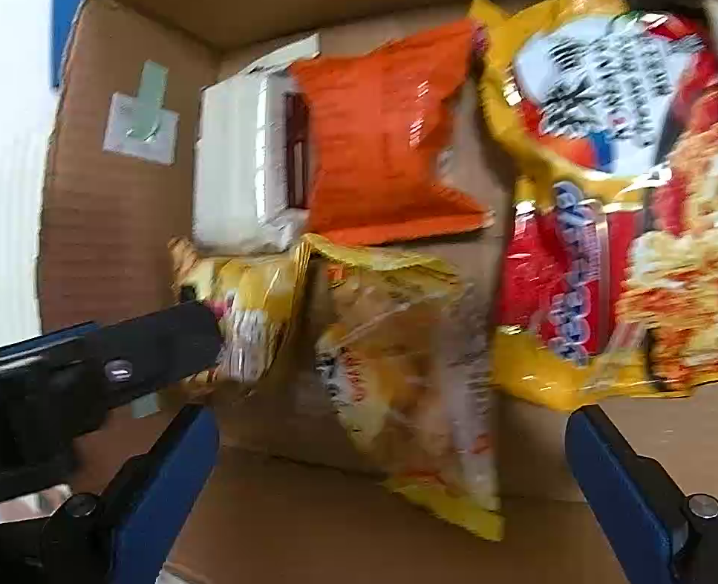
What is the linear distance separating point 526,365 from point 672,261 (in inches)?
2.59

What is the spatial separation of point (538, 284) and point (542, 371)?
33 millimetres

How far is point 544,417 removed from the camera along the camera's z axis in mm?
184

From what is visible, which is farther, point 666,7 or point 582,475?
point 666,7

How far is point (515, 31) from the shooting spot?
0.506 feet

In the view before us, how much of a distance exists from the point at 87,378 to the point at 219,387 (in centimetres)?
11.2

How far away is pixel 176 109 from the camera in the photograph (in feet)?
0.693

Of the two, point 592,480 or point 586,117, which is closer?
point 592,480

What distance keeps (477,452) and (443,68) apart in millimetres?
147

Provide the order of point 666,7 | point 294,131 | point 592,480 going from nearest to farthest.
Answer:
point 592,480
point 666,7
point 294,131

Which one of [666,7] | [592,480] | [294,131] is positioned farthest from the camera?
[294,131]

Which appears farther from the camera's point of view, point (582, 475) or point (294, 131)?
point (294, 131)

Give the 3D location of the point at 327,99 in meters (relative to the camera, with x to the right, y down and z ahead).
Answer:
(-0.014, -0.078, 0.176)

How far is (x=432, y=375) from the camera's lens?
0.161 metres

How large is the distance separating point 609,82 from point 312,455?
219mm

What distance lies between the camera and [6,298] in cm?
39.8

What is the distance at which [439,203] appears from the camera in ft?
0.559

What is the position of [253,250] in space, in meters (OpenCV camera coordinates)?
(-0.048, -0.019, 0.202)

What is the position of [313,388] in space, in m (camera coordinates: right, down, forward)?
(-0.023, 0.048, 0.224)

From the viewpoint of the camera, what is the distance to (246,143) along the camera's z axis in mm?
198

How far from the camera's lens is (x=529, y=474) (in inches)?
7.40

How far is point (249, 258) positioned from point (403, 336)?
8.0cm

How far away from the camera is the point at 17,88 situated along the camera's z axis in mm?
564
